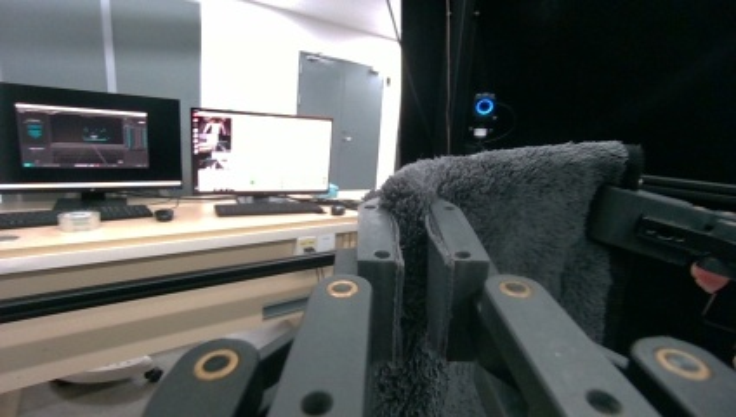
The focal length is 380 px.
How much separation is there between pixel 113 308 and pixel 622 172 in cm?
139.1

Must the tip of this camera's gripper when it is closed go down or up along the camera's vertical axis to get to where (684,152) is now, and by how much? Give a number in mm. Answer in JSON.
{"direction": "up", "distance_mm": 149}

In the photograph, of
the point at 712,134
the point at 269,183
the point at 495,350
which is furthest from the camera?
the point at 269,183

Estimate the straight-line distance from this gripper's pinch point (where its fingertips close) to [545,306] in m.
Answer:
0.05

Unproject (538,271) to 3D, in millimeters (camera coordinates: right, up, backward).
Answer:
(74, -28, -164)

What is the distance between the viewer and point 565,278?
16.9 centimetres

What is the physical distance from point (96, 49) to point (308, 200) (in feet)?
3.40

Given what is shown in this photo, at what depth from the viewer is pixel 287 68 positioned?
4.38 m

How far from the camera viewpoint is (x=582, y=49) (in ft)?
3.65

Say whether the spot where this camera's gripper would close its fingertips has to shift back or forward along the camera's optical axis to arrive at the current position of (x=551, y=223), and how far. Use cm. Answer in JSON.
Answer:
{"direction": "forward", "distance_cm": 4.7}

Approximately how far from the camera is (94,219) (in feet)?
3.83

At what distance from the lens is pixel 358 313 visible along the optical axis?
6.3 cm

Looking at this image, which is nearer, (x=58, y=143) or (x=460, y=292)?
(x=460, y=292)

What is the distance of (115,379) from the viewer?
4.898ft

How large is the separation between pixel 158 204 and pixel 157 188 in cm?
6.4

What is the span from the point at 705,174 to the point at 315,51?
4.33 m

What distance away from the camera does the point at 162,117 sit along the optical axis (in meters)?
1.46

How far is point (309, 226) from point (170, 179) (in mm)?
604

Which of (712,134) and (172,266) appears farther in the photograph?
(172,266)

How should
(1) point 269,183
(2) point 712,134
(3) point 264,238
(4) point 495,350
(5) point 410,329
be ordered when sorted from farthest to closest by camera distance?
1. (1) point 269,183
2. (3) point 264,238
3. (2) point 712,134
4. (5) point 410,329
5. (4) point 495,350

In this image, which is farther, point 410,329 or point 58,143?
point 58,143

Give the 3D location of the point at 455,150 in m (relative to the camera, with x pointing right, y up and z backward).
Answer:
(0.318, 0.214, -1.378)

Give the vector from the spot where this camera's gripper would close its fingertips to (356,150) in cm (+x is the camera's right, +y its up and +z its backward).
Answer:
(-17.8, 83.7, -524.4)

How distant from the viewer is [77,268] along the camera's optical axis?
104.8 centimetres

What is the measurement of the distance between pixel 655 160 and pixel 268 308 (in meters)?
1.35

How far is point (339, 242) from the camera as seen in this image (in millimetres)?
1554

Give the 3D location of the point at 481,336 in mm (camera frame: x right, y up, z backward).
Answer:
(23, -25, -75)
